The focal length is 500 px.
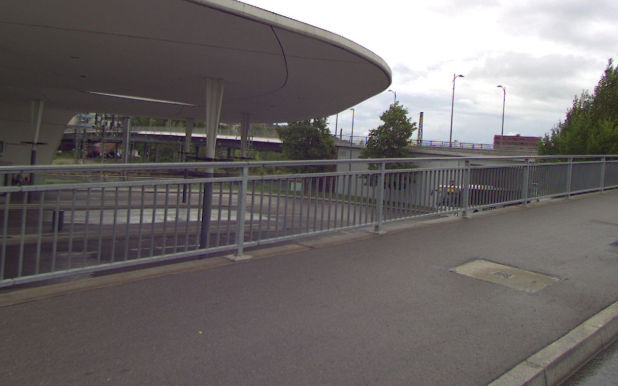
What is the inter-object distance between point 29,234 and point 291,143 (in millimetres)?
39107

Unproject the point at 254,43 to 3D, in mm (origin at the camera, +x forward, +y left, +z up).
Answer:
(13236, 1471, 3879)

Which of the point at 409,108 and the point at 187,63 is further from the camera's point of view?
the point at 409,108

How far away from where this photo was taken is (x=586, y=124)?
60.2 ft

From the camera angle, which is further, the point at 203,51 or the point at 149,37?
the point at 203,51

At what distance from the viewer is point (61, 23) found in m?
10.7

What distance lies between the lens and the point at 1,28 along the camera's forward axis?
434 inches

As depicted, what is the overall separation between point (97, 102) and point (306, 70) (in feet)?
73.1

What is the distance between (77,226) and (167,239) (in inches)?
196

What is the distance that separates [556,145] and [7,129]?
3930 cm

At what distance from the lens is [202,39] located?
12.5 meters

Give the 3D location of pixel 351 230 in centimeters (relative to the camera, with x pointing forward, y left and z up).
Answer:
(3359, -266, -230)

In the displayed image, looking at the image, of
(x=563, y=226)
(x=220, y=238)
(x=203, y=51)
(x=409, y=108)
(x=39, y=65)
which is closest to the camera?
(x=563, y=226)

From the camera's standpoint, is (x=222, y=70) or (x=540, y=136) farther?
(x=540, y=136)

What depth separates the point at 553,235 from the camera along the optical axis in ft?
24.8

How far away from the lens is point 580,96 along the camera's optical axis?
18.9 metres

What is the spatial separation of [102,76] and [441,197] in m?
14.7

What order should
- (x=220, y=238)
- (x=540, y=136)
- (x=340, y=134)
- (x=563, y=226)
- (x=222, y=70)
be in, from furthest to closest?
(x=340, y=134), (x=220, y=238), (x=540, y=136), (x=222, y=70), (x=563, y=226)

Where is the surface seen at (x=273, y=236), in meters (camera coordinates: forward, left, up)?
(28.43, 2.06, -2.31)

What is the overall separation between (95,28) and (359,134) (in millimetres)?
53094

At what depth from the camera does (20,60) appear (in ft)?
57.1

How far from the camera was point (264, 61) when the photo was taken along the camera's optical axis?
47.9ft

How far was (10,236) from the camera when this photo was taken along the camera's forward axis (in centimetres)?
2042
